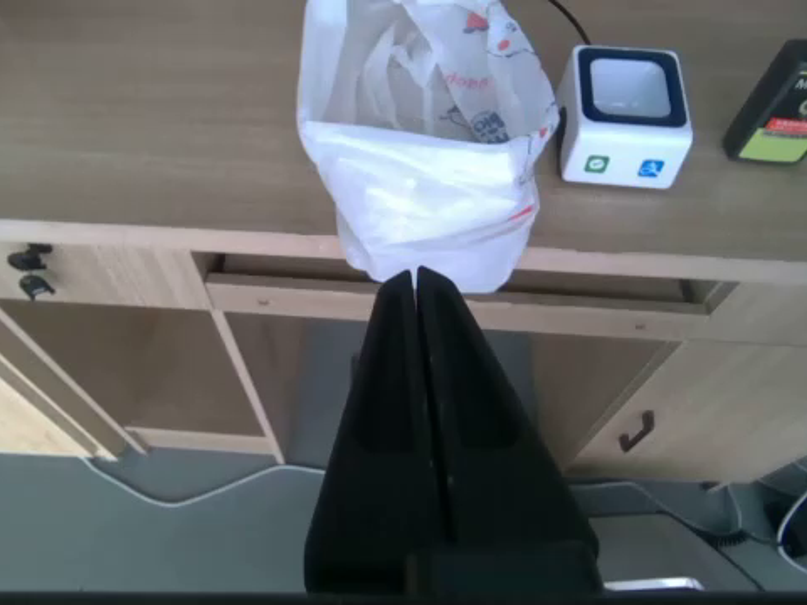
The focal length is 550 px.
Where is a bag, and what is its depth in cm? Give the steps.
Location: (421, 152)
Opposite edges: (303, 147), (543, 147)
Size in the image = 543 - 303 = 240 px
Physical size ≈ 16.3 cm
Depth = focal length * physical size / size in the image = 550 * 16.3 / 240 = 37.4 cm
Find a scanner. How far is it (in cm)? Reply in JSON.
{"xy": [629, 115], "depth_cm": 43.2}
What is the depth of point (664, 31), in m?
0.60
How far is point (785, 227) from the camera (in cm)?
45.0
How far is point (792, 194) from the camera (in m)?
0.47
